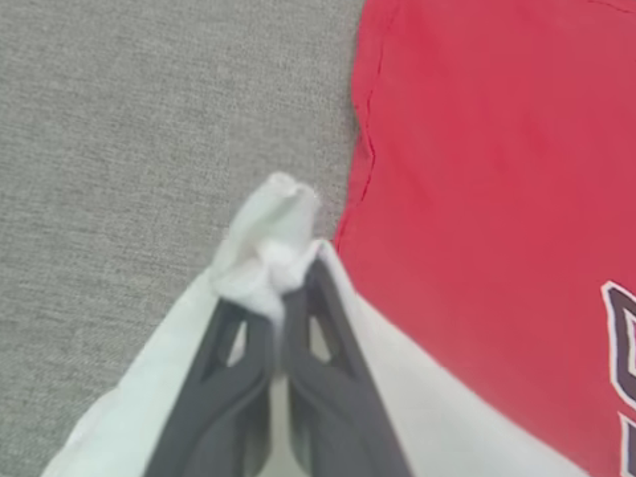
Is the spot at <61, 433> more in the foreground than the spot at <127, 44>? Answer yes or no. Yes.
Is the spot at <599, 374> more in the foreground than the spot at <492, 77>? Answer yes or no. Yes.
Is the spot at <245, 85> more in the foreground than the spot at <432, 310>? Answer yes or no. No.
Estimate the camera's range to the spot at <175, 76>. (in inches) 9.6
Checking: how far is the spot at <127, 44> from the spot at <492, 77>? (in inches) 6.0
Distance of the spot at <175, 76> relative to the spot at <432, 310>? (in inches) 5.0
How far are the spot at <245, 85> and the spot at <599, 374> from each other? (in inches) 6.2
